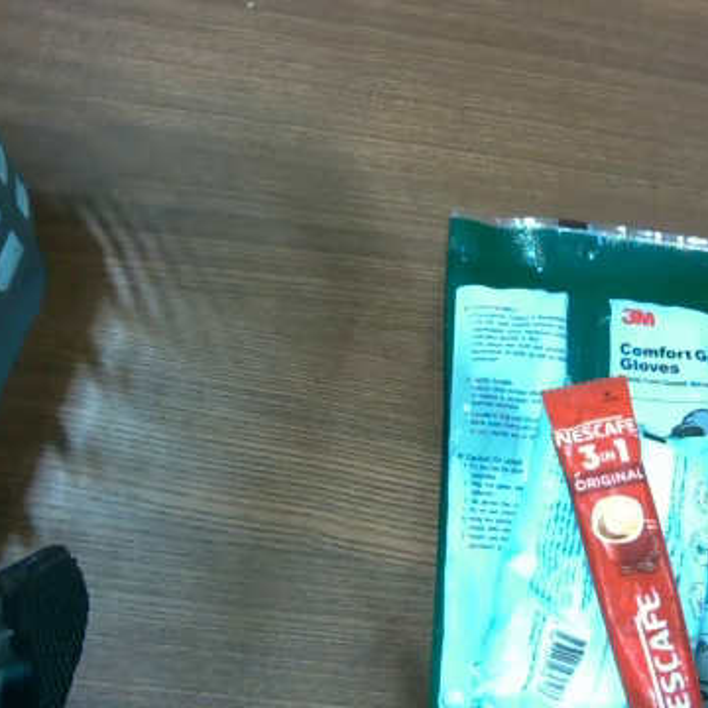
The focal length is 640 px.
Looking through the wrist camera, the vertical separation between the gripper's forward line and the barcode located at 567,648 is 12 centimetres down.
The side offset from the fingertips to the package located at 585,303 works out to 8 centimetres right.
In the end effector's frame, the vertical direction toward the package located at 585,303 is down.
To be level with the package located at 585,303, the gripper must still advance 20 centimetres.
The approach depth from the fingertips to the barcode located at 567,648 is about 8 centimetres.
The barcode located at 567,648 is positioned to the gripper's right.
